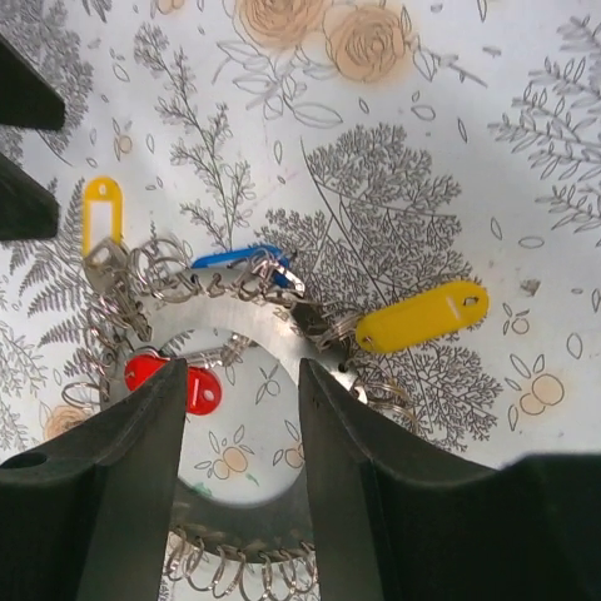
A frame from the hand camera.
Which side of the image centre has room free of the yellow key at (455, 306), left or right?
left

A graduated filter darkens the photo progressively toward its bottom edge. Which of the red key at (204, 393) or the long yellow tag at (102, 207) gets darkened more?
the red key

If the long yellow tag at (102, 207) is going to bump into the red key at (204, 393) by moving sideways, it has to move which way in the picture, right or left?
right

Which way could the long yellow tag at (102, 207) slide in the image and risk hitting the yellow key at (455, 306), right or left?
right

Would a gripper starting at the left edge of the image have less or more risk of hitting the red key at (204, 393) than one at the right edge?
more

